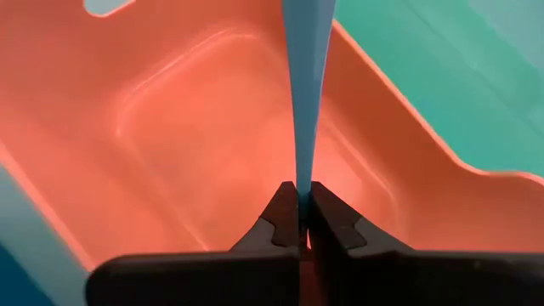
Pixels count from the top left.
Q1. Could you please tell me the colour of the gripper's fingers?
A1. Black.

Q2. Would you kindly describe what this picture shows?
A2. A black gripper holds a long, thin blue-grey object above an orange plastic tray, with a green surface or item at the upper right.

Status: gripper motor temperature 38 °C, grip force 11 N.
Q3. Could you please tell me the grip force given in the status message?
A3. The grip force is given as 11 N.

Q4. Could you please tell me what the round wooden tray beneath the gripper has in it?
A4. The tray beneath the gripper is not round or wooden; it looks like a plastic one with straight sides and rounded corners.

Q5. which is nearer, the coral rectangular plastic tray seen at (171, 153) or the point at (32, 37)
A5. point at (32, 37)

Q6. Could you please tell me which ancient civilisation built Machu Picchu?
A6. Machu Picchu was built by the Inca civilisation in the 15th century.

